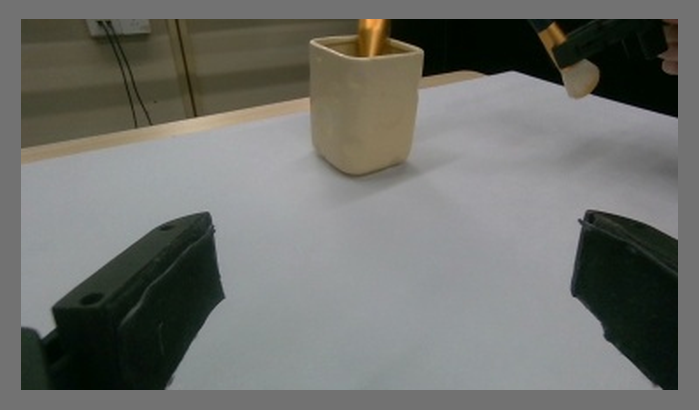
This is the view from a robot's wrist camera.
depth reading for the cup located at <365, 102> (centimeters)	31
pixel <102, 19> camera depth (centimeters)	116
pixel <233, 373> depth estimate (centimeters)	19
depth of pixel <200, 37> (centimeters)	137
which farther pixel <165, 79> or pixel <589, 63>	pixel <165, 79>
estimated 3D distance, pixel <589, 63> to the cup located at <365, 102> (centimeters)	22
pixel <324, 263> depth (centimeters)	26
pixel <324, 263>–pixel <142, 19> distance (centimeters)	132
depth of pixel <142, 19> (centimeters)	122
